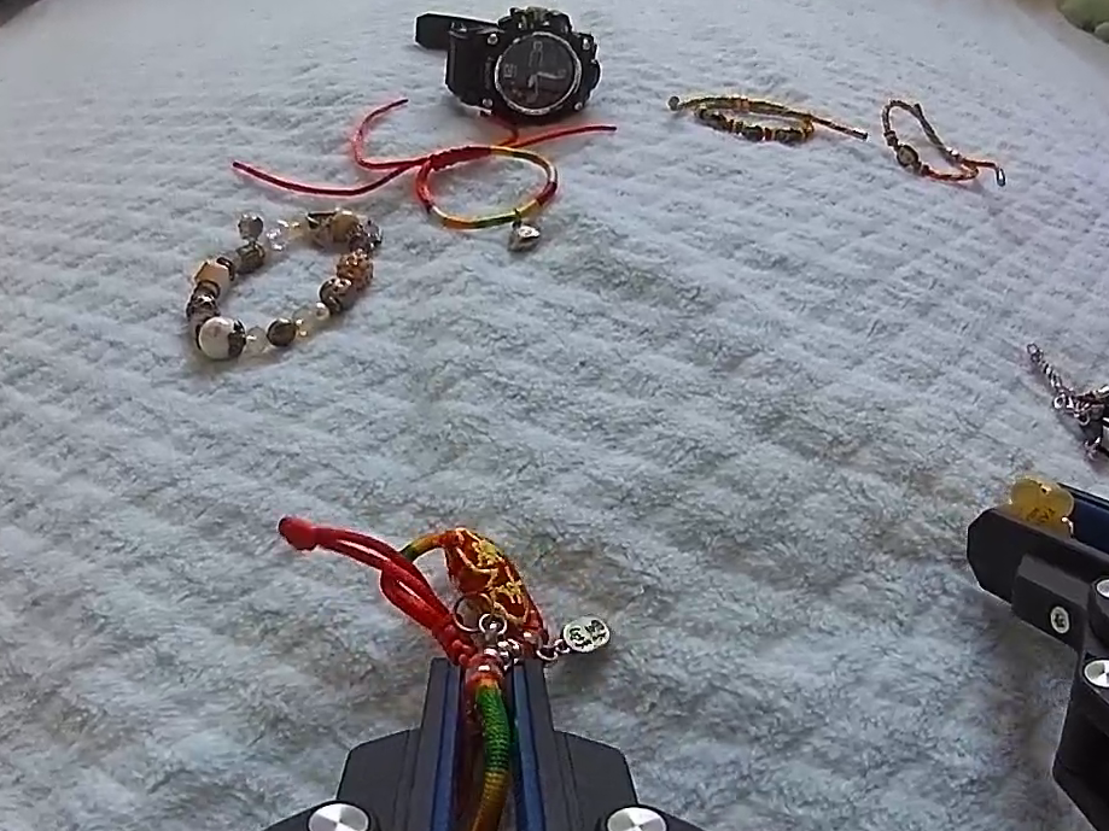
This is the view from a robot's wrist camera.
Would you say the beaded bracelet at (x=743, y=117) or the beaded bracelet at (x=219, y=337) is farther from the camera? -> The beaded bracelet at (x=743, y=117).
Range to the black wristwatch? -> 11.0 inches.
